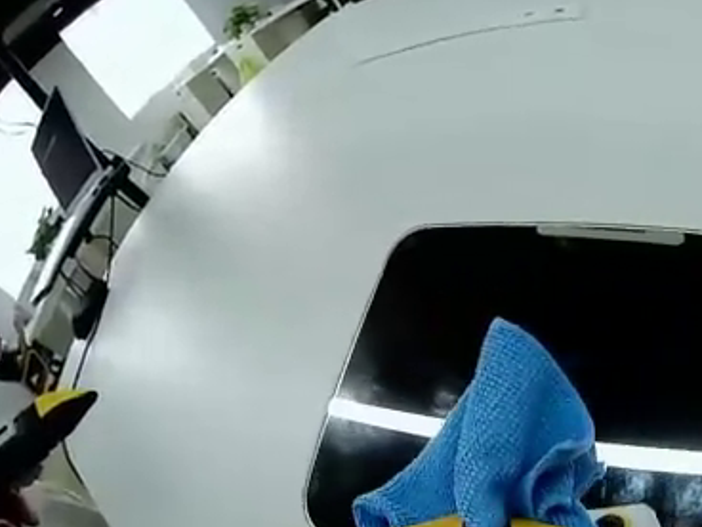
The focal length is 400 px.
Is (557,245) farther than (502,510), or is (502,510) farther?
(557,245)

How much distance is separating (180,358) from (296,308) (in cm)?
12.9

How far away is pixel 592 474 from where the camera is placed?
0.095 m

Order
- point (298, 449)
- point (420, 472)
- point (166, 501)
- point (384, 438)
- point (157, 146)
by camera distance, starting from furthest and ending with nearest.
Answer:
point (157, 146), point (166, 501), point (298, 449), point (384, 438), point (420, 472)

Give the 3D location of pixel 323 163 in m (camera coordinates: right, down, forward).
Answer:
(-0.028, -0.089, 0.353)

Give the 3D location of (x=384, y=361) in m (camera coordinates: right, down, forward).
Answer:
(0.015, 0.045, 0.181)

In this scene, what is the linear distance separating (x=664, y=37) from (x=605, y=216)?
26.0 centimetres

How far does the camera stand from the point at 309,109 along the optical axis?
47.6 centimetres

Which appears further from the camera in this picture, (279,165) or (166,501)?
(279,165)

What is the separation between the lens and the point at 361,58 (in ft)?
1.727

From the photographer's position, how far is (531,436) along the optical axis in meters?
0.097

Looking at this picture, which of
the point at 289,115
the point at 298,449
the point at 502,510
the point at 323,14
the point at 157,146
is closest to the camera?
the point at 502,510

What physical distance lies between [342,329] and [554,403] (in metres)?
0.131

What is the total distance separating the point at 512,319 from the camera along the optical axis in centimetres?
15.7

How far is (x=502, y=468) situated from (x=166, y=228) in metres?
0.545

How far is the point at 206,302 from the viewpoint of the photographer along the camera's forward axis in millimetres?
323

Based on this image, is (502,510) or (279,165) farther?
(279,165)

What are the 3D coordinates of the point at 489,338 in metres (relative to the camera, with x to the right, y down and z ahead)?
(0.044, 0.024, 0.121)

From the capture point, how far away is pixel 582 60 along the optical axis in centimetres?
26.8

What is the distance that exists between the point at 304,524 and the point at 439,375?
97 mm

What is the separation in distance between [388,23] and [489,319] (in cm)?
63.1

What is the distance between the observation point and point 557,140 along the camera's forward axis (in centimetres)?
21.8

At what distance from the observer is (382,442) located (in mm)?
157
